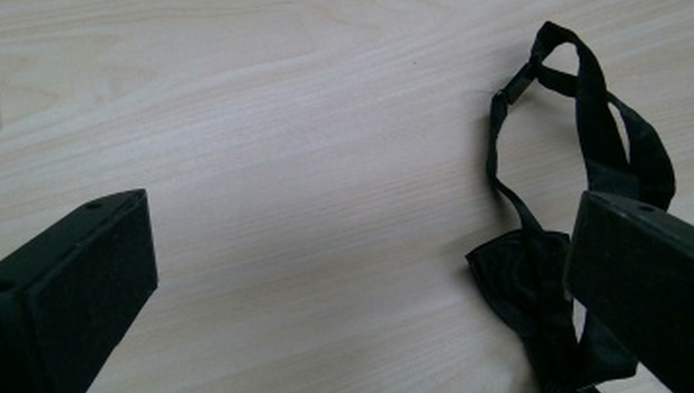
What is the depth value of point (142, 104)?
The depth is 178 millimetres.
What is the depth value of point (265, 302)?
The depth is 163 millimetres.
What is the depth value of point (512, 248)?
The depth is 165 millimetres.
